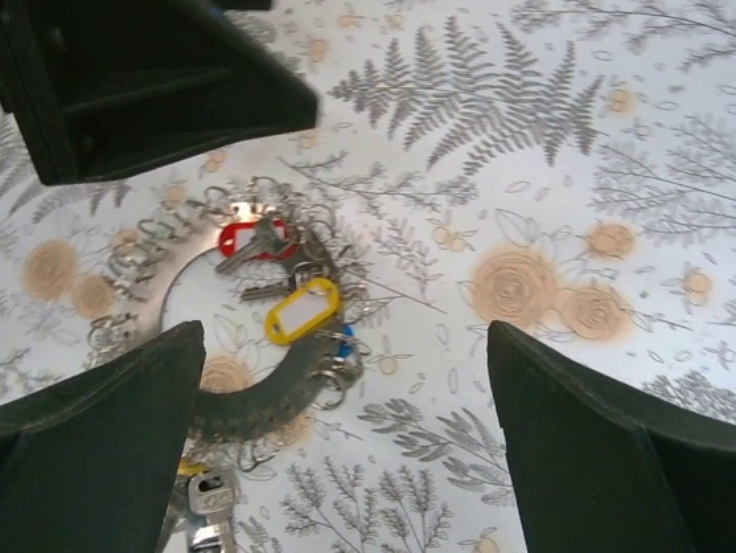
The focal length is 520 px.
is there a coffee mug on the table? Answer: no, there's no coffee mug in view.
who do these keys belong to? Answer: i can't tell who owns them from a photo.
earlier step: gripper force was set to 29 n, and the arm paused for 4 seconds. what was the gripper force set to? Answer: 29 n
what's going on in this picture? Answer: dark gripper fingers are above a table covering with a plant pattern, where a metal hoop with lots of little rings and some keys with colored tags is lying.
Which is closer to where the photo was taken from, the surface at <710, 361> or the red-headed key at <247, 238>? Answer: The surface at <710, 361>
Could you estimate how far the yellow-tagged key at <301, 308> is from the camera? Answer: 11.4 inches
